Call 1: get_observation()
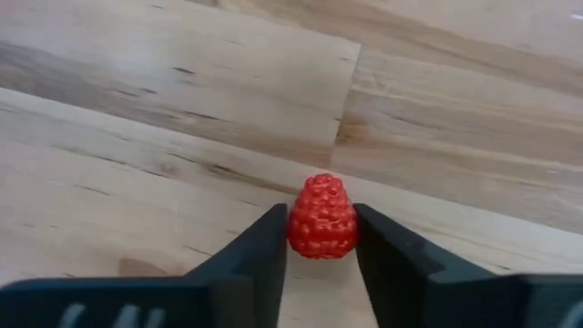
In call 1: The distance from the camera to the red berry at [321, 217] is 0.088 meters.
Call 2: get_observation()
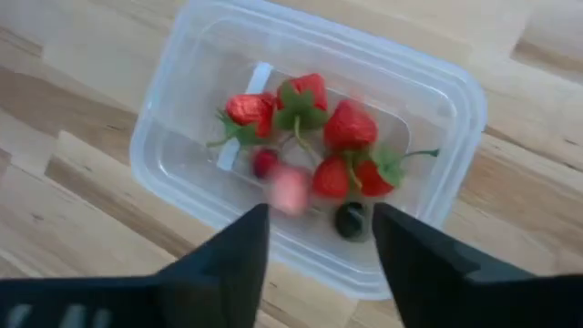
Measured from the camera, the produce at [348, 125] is 0.172 meters away.
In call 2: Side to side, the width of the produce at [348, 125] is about 0.030 meters.
